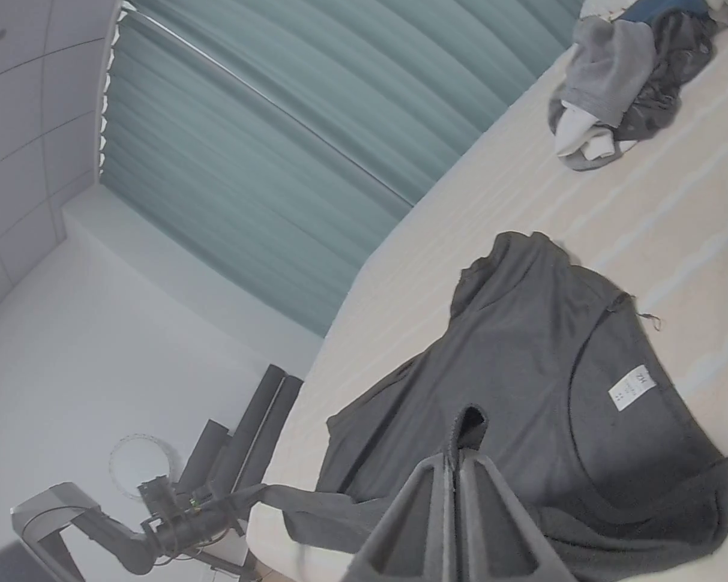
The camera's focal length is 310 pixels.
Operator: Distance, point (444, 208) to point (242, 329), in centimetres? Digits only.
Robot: 228.0
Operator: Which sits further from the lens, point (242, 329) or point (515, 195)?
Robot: point (242, 329)
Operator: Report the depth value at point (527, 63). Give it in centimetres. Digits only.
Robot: 115.6
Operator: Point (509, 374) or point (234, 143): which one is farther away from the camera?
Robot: point (234, 143)
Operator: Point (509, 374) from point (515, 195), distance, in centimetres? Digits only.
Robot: 37.0
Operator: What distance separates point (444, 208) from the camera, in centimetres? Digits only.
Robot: 94.8
